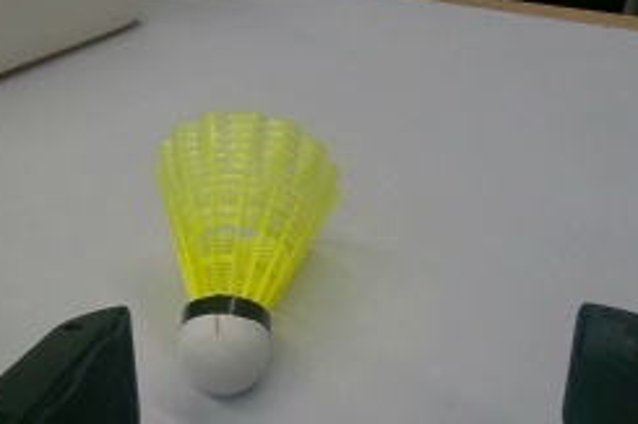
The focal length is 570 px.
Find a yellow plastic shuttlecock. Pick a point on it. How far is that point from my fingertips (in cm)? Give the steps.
Where the fingertips would meet: at (348, 332), depth ~ 11.2 cm
Yellow plastic shuttlecock: at (246, 172), depth ~ 17.5 cm
Forward = object depth - fingertip depth = 17.5 - 11.2 = 6.3 cm
Right of the fingertips ~ -2.7 cm
Down from the fingertips ~ -4.6 cm
Total distance = sqrt(forward**2 + right**2 + down**2) = sqrt(6.3**2 + (-2.7)**2 + (-4.6)**2) = 8.3 cm
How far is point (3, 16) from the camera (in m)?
0.345
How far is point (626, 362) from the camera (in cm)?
8.2
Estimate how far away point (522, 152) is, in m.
0.268
